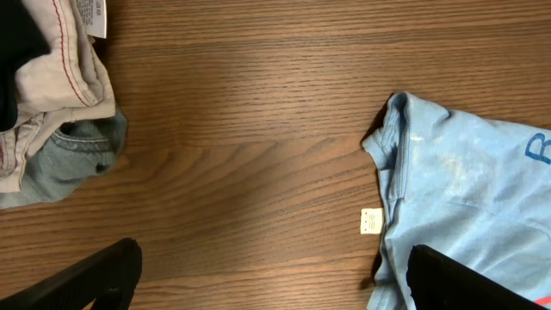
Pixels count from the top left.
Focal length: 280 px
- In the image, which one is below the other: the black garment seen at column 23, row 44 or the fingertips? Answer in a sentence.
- In the image, the fingertips are below the black garment seen at column 23, row 44.
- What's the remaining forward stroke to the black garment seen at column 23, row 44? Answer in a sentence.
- Counting only the direction the gripper points, the black garment seen at column 23, row 44 is ahead of the jaw tips by 8.4 cm.
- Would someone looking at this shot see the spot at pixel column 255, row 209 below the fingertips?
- No.
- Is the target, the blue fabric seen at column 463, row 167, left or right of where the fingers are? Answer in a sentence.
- Relative to my fingers, the blue fabric seen at column 463, row 167 is on my right.
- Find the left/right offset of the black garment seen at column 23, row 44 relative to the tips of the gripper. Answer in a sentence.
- The side-to-side move that centers the gripper on the black garment seen at column 23, row 44 is 13.1 cm to the left.
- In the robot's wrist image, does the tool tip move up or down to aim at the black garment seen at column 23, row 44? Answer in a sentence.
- To point right at the black garment seen at column 23, row 44, the image-frame shift for the gripper is up.
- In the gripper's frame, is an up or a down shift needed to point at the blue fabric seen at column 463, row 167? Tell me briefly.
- The gripper should go down.
